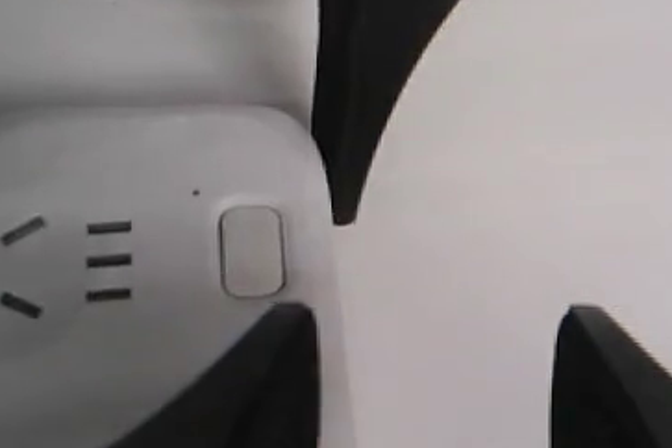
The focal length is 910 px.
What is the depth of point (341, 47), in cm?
16.9
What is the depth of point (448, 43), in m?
0.235
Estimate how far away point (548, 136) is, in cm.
23.0
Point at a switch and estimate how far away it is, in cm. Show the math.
Position in the image: (252, 273)
Opposite edges: (250, 207), (255, 297)
Span in pixels = √((255 − 250)² + (297 − 207)²) = 90 px
Physical span ≈ 1.8 cm
Depth = focal length × physical span / span in pixels = 910 × 1.8 / 90 = 18.2 cm
